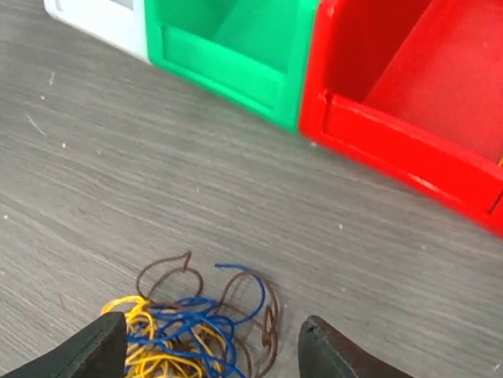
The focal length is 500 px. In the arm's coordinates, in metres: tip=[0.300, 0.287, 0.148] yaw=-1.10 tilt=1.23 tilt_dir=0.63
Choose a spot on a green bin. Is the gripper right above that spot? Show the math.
Green bin: at (230, 28)
Where the gripper would land: (317, 370)
Offset right in the image ≈ -0.040 m
Offset up in the image ≈ 0.228 m
Image right, in the arm's axes = (cos(yaw), sin(yaw)) = (cos(-1.10), sin(-1.10)) = (0.454, -0.891)
Image up, in the arm's axes = (-sin(yaw), cos(yaw)) = (0.891, 0.454)
Move = offset right * image right + offset up * image up = -0.040 * (0.454, -0.891) + 0.228 * (0.891, 0.454) = (0.185, 0.139) m
New position = tip + move = (0.300, 0.287) + (0.185, 0.139) = (0.485, 0.426) m
Distance to move = sqrt(0.185^2 + 0.139^2) = 0.231 m
Lined up (within 0.02 m)? 0.231 >= 0.02, so no
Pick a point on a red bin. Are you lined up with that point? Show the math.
Red bin: at (413, 94)
Where the gripper would land: (317, 370)
Offset right in the image ≈ 0.067 m
Offset up in the image ≈ 0.144 m
Image right, in the arm's axes = (cos(yaw), sin(yaw)) = (cos(-1.10), sin(-1.10)) = (0.454, -0.891)
Image up, in the arm's axes = (-sin(yaw), cos(yaw)) = (0.891, 0.454)
Move = offset right * image right + offset up * image up = 0.067 * (0.454, -0.891) + 0.144 * (0.891, 0.454) = (0.159, 0.006) m
New position = tip + move = (0.300, 0.287) + (0.159, 0.006) = (0.459, 0.293) m
Distance to move = sqrt(0.159^2 + 0.006^2) = 0.159 m
Lined up (within 0.02 m)? 0.159 >= 0.02, so no
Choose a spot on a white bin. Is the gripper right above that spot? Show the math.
White bin: at (97, 5)
Where the gripper would land: (317, 370)
Offset right in the image ≈ -0.120 m
Offset up in the image ≈ 0.243 m
Image right, in the arm's axes = (cos(yaw), sin(yaw)) = (cos(-1.10), sin(-1.10)) = (0.454, -0.891)
Image up, in the arm's axes = (-sin(yaw), cos(yaw)) = (0.891, 0.454)
Move = offset right * image right + offset up * image up = -0.120 * (0.454, -0.891) + 0.243 * (0.891, 0.454) = (0.162, 0.217) m
New position = tip + move = (0.300, 0.287) + (0.162, 0.217) = (0.462, 0.504) m
Distance to move = sqrt(0.162^2 + 0.217^2) = 0.271 m
Lined up (within 0.02 m)? 0.271 >= 0.02, so no
